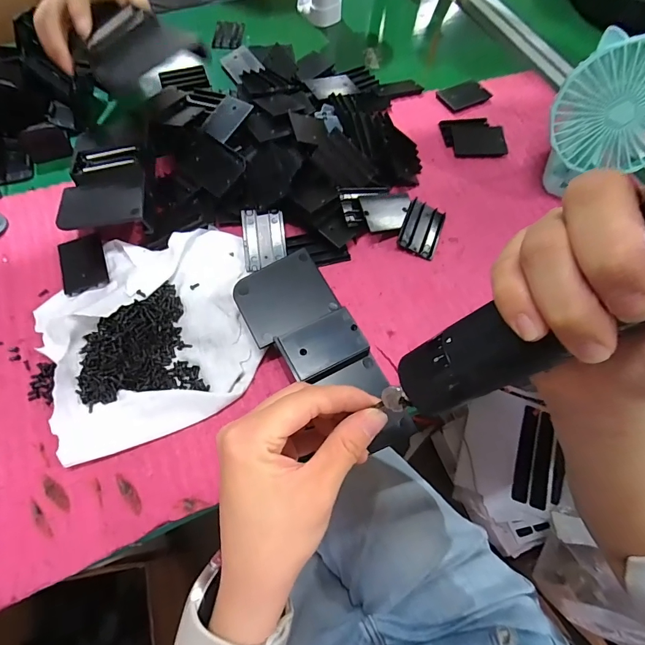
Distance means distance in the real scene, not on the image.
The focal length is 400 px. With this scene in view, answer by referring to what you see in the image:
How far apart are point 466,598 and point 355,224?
376mm

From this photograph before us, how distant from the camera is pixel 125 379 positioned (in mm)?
291

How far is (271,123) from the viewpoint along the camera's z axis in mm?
390

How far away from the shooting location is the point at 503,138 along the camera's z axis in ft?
1.381

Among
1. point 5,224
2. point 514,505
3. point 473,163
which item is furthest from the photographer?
point 514,505

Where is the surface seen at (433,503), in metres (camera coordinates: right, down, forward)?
(0.129, 0.210, 0.464)

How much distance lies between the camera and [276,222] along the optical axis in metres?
0.353

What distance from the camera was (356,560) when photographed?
1.401ft

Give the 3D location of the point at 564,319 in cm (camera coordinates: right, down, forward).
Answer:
(7.9, -0.1, 13.1)

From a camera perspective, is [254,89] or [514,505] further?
[514,505]

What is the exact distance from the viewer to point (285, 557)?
194 mm

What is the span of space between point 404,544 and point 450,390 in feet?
1.054

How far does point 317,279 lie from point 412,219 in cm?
11.4

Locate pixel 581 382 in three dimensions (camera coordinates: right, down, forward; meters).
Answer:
(0.109, 0.025, 0.168)

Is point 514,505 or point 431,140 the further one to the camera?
point 514,505

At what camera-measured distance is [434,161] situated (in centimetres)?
41.3

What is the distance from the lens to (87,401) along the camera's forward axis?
0.289 m

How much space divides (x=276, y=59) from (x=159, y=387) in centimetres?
39.0

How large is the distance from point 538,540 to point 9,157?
1.065 metres

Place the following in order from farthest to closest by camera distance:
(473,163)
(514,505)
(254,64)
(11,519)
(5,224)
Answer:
(514,505), (254,64), (473,163), (5,224), (11,519)

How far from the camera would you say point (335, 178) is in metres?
0.372

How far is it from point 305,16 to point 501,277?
54.9cm

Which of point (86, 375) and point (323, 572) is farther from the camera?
point (323, 572)
